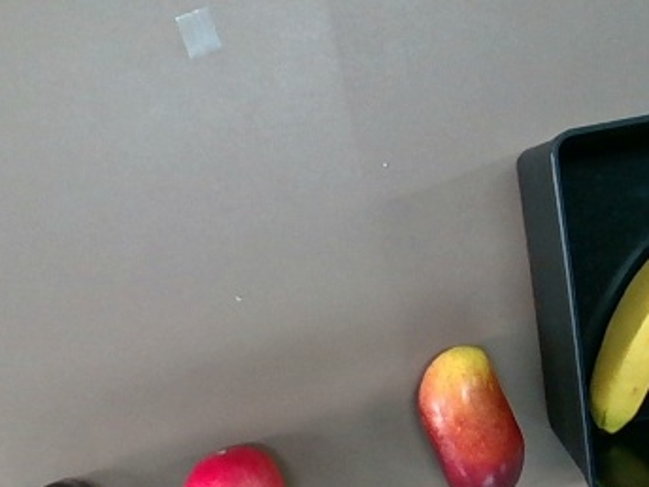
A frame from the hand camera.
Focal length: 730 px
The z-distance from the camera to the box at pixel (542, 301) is 0.53 meters.
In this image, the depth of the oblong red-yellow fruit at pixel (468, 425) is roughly 0.51 meters.
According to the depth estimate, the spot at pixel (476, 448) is 0.51 meters from the camera.
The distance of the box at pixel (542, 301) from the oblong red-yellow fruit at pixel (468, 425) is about 0.10 meters.
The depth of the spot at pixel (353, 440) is 0.56 meters.
